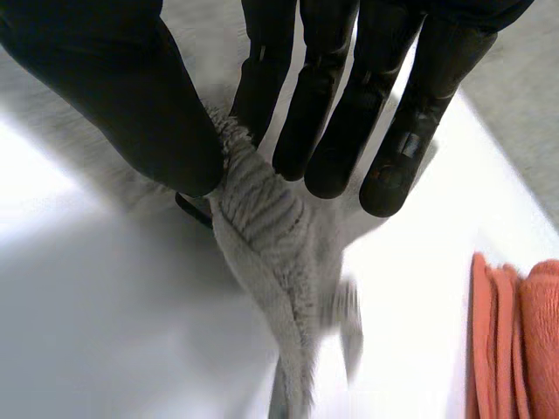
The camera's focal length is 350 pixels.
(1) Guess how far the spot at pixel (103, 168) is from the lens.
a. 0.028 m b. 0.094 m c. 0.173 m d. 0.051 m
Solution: c
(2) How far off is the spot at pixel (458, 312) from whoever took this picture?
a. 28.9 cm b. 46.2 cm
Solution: a
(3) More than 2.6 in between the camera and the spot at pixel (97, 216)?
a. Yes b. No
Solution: a
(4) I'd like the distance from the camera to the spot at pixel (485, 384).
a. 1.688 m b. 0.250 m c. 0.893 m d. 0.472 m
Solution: b
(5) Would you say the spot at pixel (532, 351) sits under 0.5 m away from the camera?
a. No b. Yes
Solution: b
